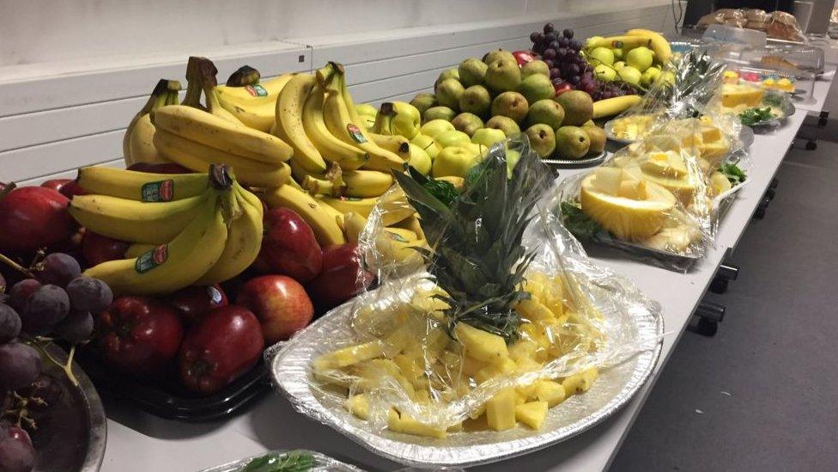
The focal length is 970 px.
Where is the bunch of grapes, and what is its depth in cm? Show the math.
Position in the image: (571, 64)
Opposite edges: (533, 32), (610, 97)
Size in pixels = √((610 − 533)² + (97 − 32)²) = 101 px
Physical size ≈ 24.6 cm
Distance from the camera = focal length × physical size / size in pixels = 970 × 24.6 / 101 = 236.3 cm
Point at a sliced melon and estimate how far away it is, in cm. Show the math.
Position in the image: (627, 210)
Opposite edges: (580, 202), (665, 215)
Size in pixels = √((665 − 580)² + (215 − 202)²) = 86 px
Physical size ≈ 13.4 cm
Distance from the camera = focal length × physical size / size in pixels = 970 × 13.4 / 86 = 151.1 cm
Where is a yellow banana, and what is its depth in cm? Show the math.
Position in the image: (172, 256)
Opposite edges: (113, 291), (227, 223)
Size in pixels = √((227 − 113)² + (291 − 223)²) = 133 px
Physical size ≈ 14.0 cm
Distance from the camera = focal length × physical size / size in pixels = 970 × 14.0 / 133 = 102.1 cm
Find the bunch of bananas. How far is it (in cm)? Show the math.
Position in the image: (169, 226)
Opposite edges: (69, 212), (260, 236)
Size in pixels = √((260 − 69)² + (236 − 212)²) = 193 px
Physical size ≈ 20.9 cm
Distance from the camera = focal length × physical size / size in pixels = 970 × 20.9 / 193 = 105.0 cm
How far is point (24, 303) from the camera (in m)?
0.904
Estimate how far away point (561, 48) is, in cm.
237.5
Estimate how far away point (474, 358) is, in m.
1.073
